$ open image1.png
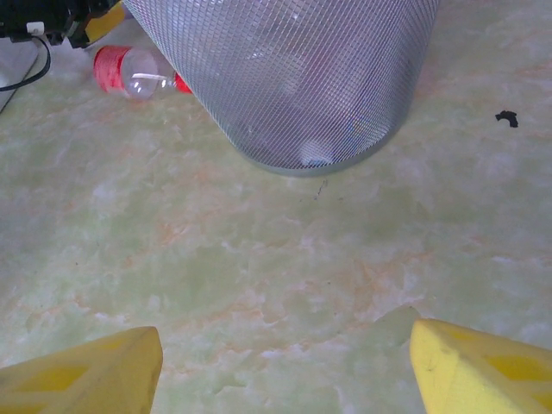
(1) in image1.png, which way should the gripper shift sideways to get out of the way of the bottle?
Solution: right
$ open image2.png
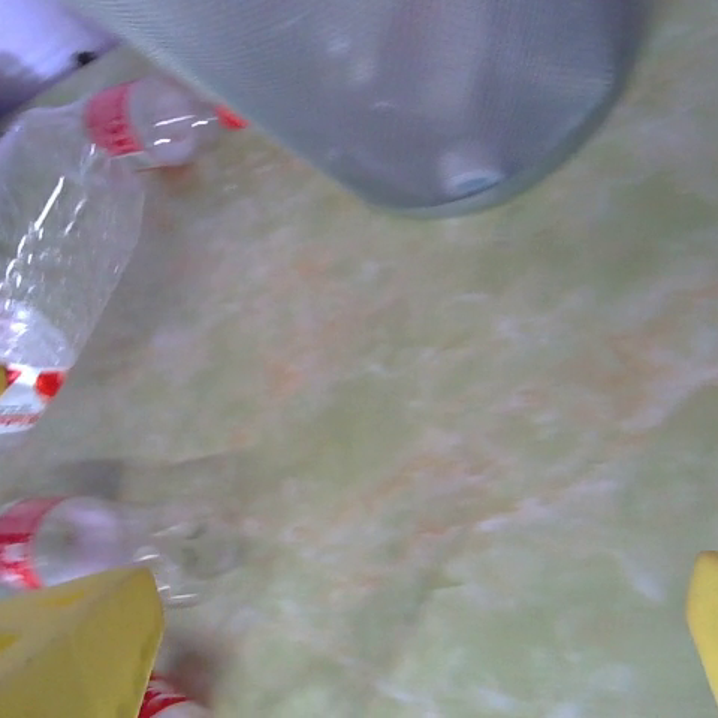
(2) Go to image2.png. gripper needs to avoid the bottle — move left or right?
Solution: right
